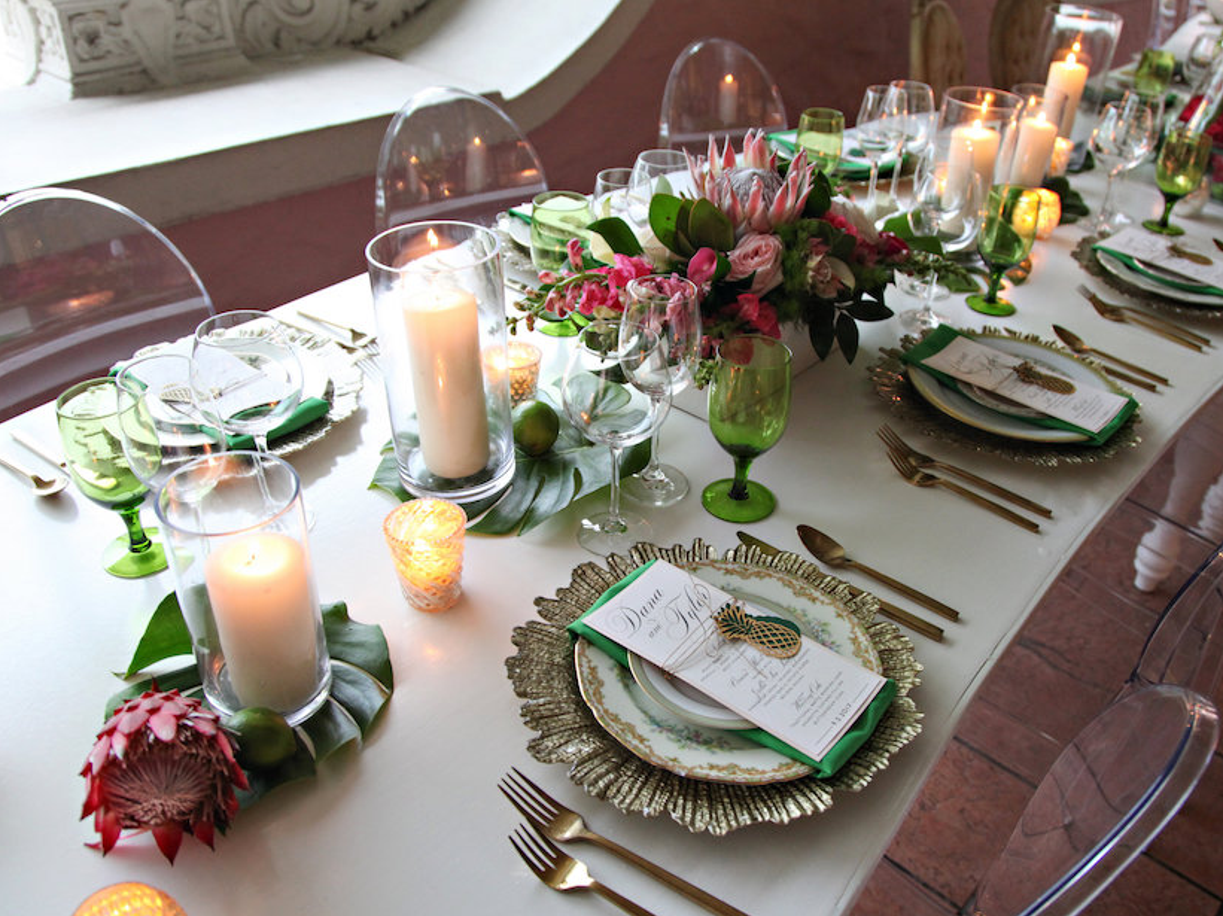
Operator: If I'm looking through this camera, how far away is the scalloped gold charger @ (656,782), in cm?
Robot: 88.9 centimeters
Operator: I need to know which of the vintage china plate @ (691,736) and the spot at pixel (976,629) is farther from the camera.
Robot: the spot at pixel (976,629)
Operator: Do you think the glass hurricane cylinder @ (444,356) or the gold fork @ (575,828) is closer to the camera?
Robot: the gold fork
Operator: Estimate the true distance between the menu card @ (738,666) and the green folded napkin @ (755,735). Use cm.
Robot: 6.9 centimeters
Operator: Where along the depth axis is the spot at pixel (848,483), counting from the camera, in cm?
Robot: 127.0 centimeters
